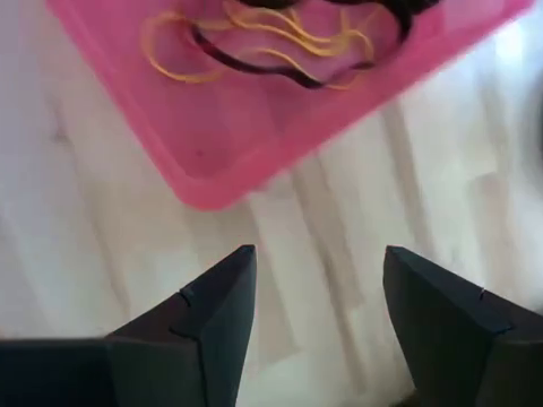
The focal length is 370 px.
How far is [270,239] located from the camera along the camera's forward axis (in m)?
0.252

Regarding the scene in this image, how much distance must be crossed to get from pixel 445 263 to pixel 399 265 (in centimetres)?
23.7

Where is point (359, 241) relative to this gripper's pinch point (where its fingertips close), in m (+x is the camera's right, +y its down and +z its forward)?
(0.049, 0.010, 0.164)

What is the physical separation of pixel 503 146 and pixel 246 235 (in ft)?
0.774

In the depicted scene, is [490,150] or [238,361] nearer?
[238,361]

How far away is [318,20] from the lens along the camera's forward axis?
0.814ft

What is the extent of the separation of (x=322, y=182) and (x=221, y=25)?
0.121 meters

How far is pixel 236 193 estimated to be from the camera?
0.243 meters

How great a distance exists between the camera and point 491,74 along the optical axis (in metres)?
0.296

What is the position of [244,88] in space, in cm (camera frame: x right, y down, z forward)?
(-1.7, -7.4, 23.8)

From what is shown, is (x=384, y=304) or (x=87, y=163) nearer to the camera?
(x=87, y=163)

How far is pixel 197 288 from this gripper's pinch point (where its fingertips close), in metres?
0.044

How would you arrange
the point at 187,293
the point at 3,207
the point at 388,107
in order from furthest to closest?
the point at 388,107
the point at 3,207
the point at 187,293

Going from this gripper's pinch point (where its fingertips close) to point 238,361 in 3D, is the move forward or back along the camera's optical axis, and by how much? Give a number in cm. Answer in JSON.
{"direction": "back", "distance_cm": 2.3}

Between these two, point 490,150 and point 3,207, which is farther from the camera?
point 490,150

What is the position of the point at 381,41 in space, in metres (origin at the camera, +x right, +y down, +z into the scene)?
(0.080, -0.117, 0.261)

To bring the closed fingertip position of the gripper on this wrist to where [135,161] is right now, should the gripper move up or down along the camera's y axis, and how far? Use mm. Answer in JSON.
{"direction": "up", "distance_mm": 44}

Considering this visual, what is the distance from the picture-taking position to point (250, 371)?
25.4 cm

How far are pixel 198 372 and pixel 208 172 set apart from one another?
0.185 metres

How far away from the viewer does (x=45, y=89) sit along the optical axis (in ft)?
0.683

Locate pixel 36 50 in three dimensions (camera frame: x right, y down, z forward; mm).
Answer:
(-127, -83, 206)

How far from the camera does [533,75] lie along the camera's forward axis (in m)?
0.309

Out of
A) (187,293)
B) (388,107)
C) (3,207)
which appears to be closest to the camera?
(187,293)

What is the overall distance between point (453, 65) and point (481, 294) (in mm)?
269

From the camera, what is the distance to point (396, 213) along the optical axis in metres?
0.279

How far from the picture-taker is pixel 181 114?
0.229 meters

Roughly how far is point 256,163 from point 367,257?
0.110 m
